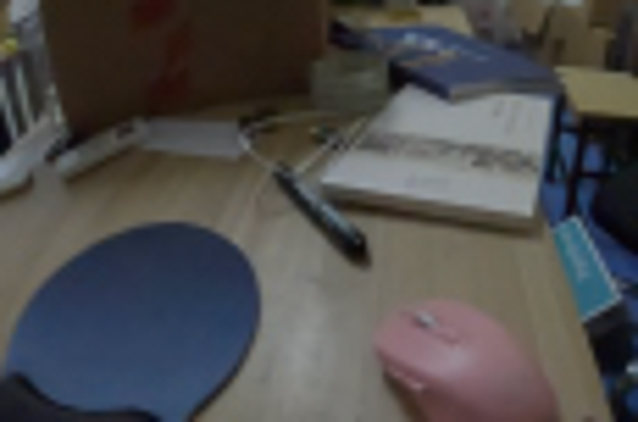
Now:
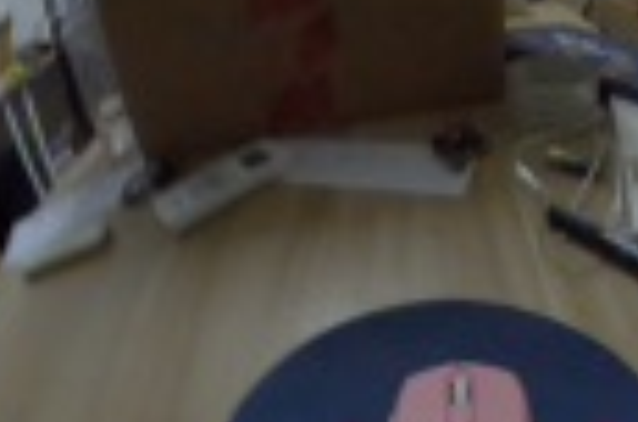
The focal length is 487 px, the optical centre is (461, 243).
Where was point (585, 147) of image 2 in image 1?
[343, 122]
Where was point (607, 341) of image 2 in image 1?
[257, 258]
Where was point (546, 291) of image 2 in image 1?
[242, 223]
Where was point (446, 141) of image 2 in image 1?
[247, 119]
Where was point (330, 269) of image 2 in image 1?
[132, 203]
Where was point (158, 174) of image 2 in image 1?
[70, 140]
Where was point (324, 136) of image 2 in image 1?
[181, 115]
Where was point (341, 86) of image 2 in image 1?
[194, 77]
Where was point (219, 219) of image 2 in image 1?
[92, 171]
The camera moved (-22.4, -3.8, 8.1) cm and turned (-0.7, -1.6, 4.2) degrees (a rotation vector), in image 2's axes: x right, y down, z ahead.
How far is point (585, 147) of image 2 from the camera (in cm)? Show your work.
Match in image 1: (343, 122)
Lens distortion: small
Without the rotation = (343, 122) rotated by (0.7, 1.6, -4.2) degrees = (348, 125)
Disparity in x = 348 - 585 = -237 px
Pixels from centre = 348 - 461 = -113 px
Depth = (focal length * move right - pixels from centre * move ahead) / disparity = (487 * (-22.4) - (-113) * 8.1) / (-237) = (-10908.8 - (-915.3)) / (-237) = -9993.5 / (-237) = 42.2 cm
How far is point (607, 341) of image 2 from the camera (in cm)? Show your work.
Match in image 1: (257, 258)
Lens distortion: too large to triangulate
Depth by eye ~ 26.3 cm
